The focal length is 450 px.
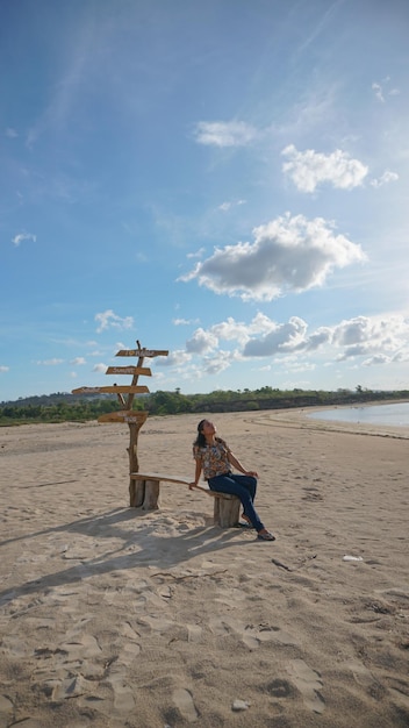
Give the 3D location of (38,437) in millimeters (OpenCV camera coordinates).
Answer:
(-9029, 4024, 24422)

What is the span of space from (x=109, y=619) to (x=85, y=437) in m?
20.2

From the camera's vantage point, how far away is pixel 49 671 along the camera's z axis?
2988mm

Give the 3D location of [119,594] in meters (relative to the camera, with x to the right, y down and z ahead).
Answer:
(-0.78, 2.10, 4.08)

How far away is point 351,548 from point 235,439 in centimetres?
1393

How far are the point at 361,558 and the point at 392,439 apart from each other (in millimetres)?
14751

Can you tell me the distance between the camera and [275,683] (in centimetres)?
278

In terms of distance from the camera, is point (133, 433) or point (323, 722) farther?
point (133, 433)

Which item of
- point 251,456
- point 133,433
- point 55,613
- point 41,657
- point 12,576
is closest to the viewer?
point 41,657

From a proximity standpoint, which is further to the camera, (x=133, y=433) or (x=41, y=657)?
(x=133, y=433)

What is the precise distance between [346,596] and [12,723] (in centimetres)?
271

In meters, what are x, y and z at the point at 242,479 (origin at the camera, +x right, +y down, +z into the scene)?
(0.54, 1.65, 6.39)

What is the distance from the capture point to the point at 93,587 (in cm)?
423

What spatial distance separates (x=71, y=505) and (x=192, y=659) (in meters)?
5.18

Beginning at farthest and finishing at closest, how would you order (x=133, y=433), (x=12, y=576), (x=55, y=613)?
(x=133, y=433), (x=12, y=576), (x=55, y=613)

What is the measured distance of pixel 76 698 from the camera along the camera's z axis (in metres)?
2.72

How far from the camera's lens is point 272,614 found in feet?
11.9

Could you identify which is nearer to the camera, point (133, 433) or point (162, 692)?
point (162, 692)

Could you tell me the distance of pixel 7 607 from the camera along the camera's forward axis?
12.8 feet

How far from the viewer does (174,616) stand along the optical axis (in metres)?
3.66

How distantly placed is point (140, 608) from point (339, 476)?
7197 millimetres

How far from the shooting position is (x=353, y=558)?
15.8 feet

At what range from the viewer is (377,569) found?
14.8 ft
